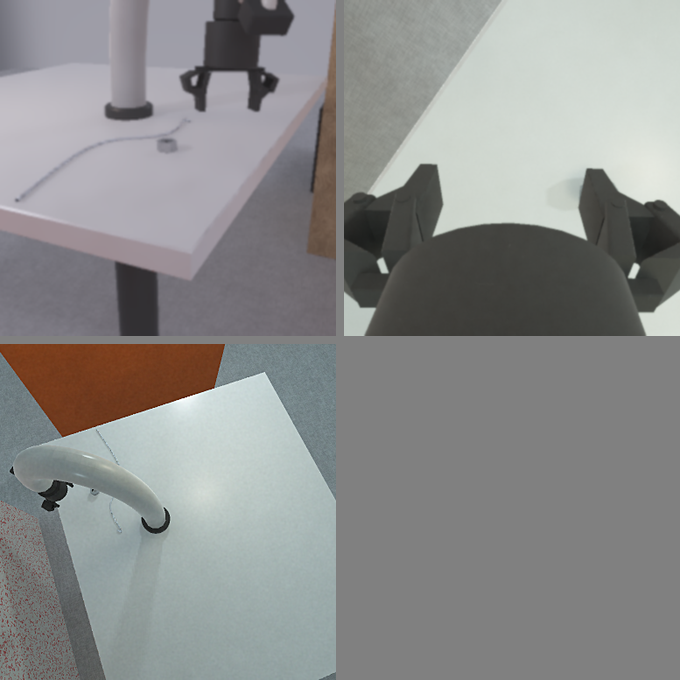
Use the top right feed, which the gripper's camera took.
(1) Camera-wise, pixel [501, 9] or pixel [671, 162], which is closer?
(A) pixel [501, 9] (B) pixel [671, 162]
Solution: (A) pixel [501, 9]
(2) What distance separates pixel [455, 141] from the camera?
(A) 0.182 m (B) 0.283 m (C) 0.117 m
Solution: (A) 0.182 m
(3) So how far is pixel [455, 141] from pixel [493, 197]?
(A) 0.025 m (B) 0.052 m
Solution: (B) 0.052 m
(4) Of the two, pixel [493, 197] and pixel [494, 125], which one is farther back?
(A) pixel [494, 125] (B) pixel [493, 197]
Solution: (B) pixel [493, 197]
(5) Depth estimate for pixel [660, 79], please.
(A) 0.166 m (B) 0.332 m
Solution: (A) 0.166 m
